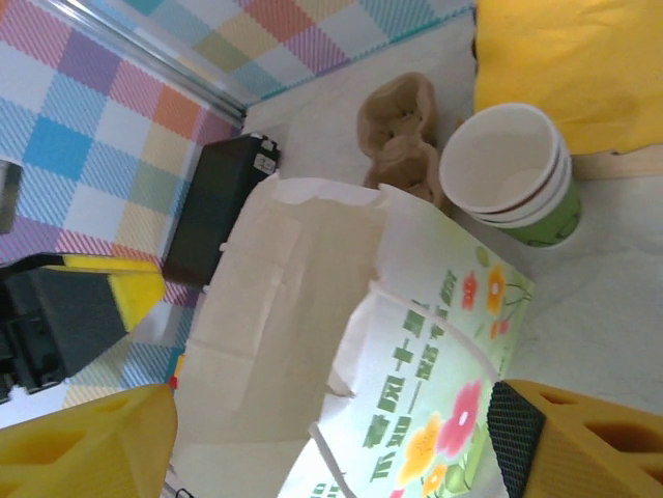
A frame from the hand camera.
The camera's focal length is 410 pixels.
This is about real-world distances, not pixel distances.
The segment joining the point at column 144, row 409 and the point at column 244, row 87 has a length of 0.899 m.
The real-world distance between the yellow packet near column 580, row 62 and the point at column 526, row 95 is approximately 0.053 m.
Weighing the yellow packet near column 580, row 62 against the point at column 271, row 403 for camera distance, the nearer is the point at column 271, row 403.
